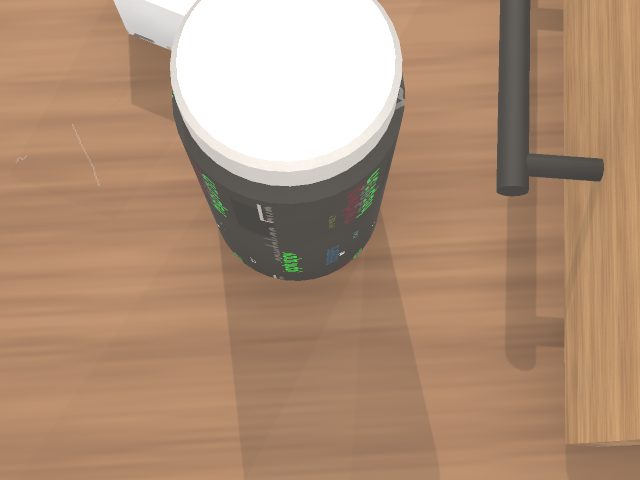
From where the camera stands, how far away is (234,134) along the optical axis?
20.1 centimetres

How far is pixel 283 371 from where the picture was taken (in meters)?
0.308

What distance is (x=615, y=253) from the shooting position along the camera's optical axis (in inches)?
10.04

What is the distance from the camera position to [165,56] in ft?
1.126

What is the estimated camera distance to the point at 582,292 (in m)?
0.285

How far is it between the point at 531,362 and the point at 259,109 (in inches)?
6.47

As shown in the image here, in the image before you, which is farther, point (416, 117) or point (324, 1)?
point (416, 117)

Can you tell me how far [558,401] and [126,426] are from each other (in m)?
0.164

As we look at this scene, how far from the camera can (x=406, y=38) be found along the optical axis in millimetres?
346

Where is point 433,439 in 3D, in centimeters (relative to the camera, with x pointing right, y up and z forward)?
(4.3, -7.5, 30.1)

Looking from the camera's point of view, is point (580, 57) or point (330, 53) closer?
point (330, 53)

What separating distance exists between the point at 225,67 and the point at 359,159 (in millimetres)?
42

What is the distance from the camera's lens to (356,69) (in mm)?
206

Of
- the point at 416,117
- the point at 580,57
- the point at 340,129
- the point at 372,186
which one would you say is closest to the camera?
the point at 340,129

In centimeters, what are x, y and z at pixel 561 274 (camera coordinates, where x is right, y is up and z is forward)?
(9.6, -1.4, 31.8)

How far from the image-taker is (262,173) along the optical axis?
20.4 cm

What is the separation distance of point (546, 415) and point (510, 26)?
5.70 inches

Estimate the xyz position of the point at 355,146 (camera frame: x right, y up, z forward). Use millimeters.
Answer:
(9, 24, 202)

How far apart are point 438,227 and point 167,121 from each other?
0.121 m

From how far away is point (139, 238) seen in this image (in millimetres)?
322

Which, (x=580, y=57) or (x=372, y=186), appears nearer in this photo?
(x=372, y=186)

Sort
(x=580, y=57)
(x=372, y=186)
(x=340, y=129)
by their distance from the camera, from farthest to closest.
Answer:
1. (x=580, y=57)
2. (x=372, y=186)
3. (x=340, y=129)

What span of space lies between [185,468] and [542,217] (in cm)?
17.1
